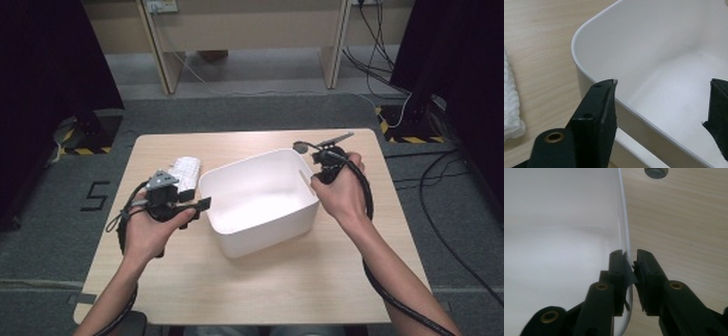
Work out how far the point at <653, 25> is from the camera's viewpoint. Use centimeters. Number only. 28.2
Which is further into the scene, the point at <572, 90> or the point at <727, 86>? point at <572, 90>
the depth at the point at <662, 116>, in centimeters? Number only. 28.7
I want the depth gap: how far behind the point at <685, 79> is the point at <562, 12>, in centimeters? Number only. 9.0
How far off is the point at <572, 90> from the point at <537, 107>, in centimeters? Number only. 4.7
